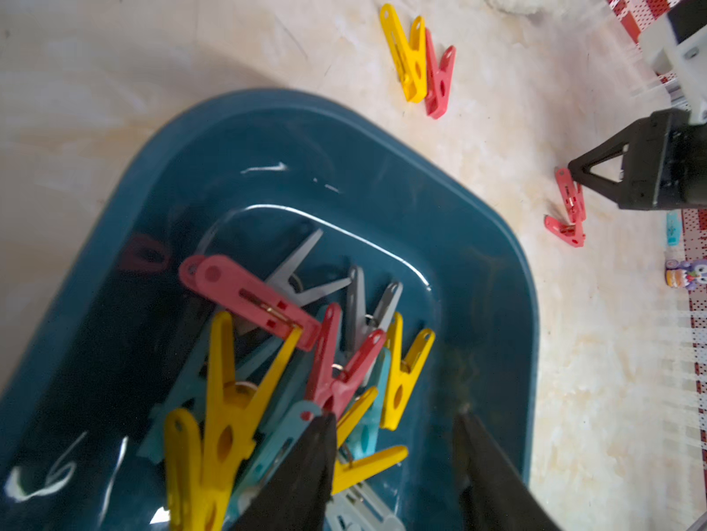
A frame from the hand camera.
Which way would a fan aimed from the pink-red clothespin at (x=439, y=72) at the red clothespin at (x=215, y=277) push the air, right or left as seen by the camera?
left
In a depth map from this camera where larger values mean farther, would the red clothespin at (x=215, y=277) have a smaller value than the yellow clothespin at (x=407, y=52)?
yes
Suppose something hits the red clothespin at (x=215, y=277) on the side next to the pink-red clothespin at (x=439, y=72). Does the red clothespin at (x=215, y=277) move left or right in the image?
left
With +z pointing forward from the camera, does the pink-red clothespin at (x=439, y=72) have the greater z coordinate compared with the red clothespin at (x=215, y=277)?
yes
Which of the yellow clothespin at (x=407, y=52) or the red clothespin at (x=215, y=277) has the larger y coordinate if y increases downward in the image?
the red clothespin
